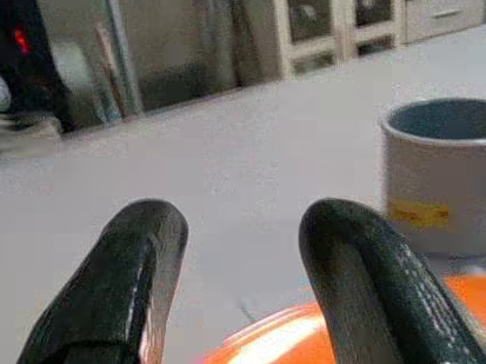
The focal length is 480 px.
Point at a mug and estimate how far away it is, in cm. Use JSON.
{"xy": [455, 161], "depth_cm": 26.6}
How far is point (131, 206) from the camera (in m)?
0.095
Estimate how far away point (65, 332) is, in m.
0.062
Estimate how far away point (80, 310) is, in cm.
6.5
